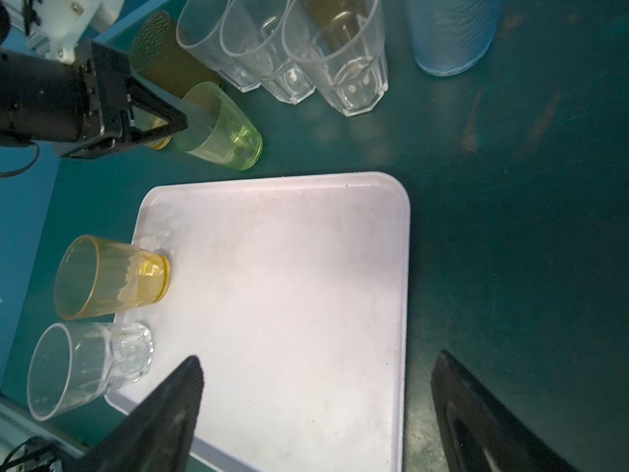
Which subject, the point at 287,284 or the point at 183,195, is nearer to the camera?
the point at 287,284

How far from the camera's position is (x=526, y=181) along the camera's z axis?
20.2cm

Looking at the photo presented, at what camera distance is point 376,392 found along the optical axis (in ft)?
0.734

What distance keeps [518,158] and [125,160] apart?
56.2 centimetres

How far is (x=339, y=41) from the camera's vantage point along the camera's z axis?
0.837 feet

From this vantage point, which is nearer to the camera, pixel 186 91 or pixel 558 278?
pixel 558 278

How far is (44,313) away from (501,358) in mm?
696

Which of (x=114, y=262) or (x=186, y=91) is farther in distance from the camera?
(x=186, y=91)

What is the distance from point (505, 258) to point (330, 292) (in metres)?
0.142

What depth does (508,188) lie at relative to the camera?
0.207 metres

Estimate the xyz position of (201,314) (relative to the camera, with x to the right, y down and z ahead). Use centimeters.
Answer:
(-13.3, 8.6, 31.8)

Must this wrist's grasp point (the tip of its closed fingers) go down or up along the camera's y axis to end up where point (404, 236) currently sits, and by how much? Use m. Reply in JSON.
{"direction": "up", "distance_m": 0.044}

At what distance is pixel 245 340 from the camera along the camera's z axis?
286 millimetres

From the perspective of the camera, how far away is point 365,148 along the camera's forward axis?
10.41 inches

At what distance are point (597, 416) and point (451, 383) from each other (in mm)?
165

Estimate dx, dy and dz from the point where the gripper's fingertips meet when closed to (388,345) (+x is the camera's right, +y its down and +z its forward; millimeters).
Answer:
(63, 40, 128)

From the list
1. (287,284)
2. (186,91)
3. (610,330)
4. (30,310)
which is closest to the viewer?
(610,330)

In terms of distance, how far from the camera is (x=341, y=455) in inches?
9.00

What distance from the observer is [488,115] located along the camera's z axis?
22.0 centimetres

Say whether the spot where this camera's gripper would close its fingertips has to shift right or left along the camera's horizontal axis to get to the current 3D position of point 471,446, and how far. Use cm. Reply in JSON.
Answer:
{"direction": "right", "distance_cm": 4.8}

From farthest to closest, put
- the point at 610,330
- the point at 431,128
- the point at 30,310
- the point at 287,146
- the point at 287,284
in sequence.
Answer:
1. the point at 30,310
2. the point at 287,146
3. the point at 287,284
4. the point at 431,128
5. the point at 610,330

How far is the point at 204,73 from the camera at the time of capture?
0.337 m

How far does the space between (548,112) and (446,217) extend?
0.106 metres

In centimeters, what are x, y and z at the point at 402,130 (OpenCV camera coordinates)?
(8.5, -9.6, 25.1)

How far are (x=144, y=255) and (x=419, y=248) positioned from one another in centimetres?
31.3

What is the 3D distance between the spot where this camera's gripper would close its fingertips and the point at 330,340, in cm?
15.7

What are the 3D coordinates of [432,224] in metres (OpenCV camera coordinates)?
(0.100, -0.010, 0.226)
